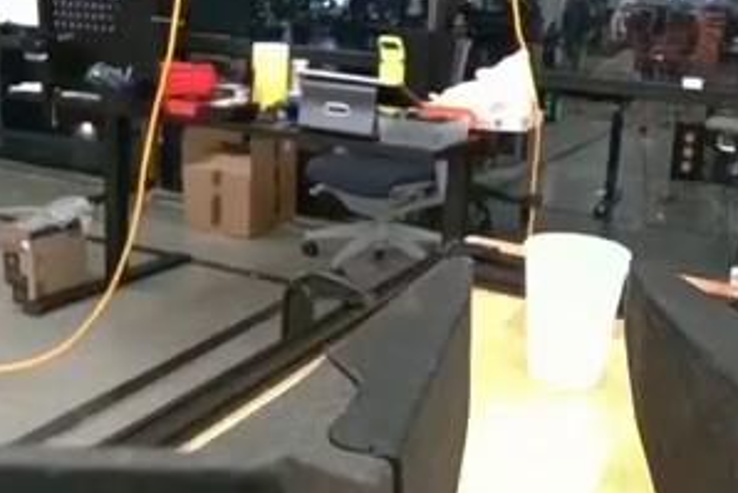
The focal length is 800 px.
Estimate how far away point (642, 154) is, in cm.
364.7
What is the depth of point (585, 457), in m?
0.53
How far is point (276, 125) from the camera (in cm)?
228.6
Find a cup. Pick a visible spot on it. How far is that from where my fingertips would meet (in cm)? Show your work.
Where the fingertips would meet: at (550, 299), depth ≈ 11.0 cm
Cup: at (573, 313), depth ≈ 60.2 cm
Ahead = object depth − fingertip depth = 60.2 − 11.0 = 49.2 cm
Right of the fingertips ≈ 6.3 cm
Down from the fingertips ≈ 9.7 cm
Straight-line distance = √(ahead² + right² + down²) = √(49.2² + 6.3² + 9.7²) = 50.5 cm
